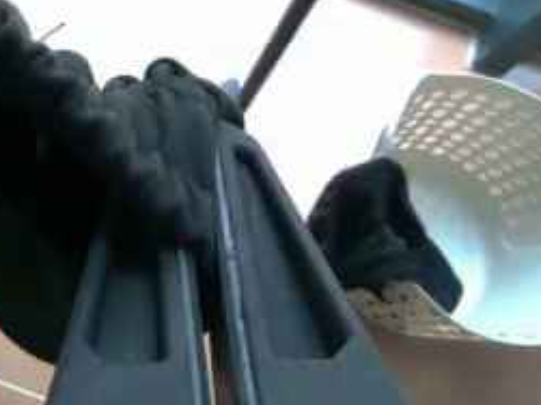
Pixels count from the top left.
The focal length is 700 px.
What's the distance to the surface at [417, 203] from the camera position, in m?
1.38 m.
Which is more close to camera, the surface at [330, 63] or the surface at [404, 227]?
The surface at [404, 227].
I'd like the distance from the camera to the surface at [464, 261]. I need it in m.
1.38 m.
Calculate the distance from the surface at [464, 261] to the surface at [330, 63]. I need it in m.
0.45 m.
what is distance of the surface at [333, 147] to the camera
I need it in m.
1.37 m.
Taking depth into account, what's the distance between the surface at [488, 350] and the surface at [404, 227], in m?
0.50 m.
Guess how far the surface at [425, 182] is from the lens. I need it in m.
1.37 m.
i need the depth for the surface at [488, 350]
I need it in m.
1.39 m.
